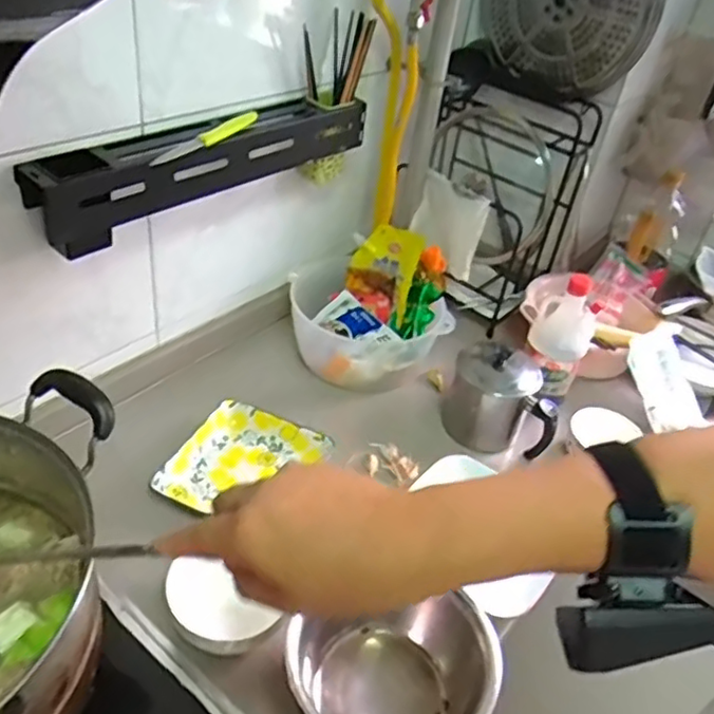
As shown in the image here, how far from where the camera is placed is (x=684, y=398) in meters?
1.06

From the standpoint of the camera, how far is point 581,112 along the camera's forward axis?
1.07m

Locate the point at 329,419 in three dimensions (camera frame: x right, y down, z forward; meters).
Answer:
(-0.043, 0.096, 1.024)

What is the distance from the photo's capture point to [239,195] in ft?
3.10

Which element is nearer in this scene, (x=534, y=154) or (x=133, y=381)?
(x=133, y=381)

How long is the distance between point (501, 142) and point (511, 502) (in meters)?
0.96

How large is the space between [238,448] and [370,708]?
1.180 ft

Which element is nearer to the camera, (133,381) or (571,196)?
(133,381)

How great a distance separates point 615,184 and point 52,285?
988 millimetres

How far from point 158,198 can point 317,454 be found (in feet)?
1.25

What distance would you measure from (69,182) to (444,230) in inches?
24.80

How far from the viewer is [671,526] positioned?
11.64 inches

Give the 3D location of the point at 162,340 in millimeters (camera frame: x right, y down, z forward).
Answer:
(-284, -24, 974)

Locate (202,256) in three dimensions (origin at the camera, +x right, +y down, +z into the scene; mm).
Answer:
(-222, -145, 955)

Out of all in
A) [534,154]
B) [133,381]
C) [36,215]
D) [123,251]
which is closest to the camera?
[36,215]

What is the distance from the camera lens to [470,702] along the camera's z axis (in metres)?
0.65

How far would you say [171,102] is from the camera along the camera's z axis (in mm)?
788

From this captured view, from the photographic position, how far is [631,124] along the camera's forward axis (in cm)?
111.0

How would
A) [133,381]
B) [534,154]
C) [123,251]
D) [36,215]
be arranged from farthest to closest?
[534,154] → [133,381] → [123,251] → [36,215]

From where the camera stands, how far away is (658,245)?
1.19 metres

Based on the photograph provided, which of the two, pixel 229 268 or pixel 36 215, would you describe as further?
pixel 229 268

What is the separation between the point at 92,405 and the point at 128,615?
268 millimetres

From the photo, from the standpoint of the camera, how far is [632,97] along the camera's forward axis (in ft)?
3.54
